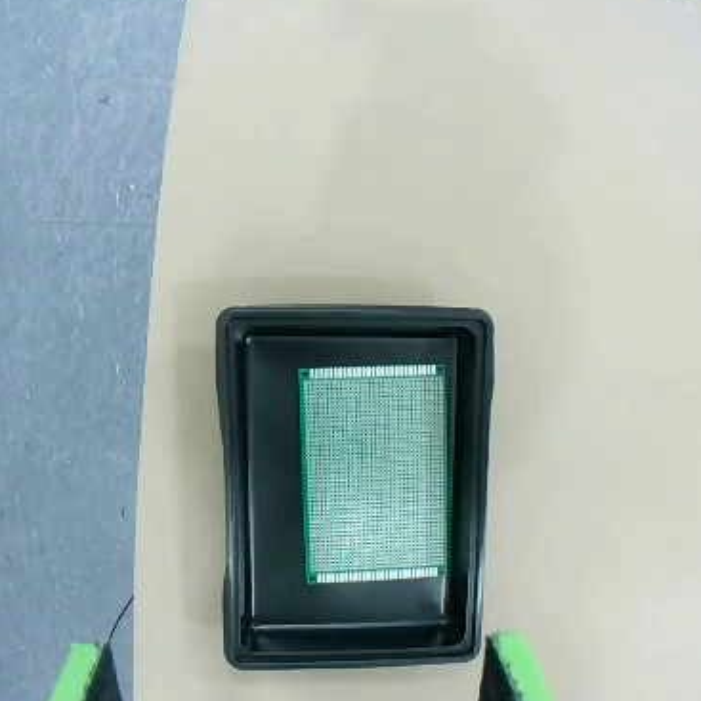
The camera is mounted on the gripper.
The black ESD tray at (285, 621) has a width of 0.132 meters.
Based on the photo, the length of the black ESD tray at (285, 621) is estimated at 0.187 meters.
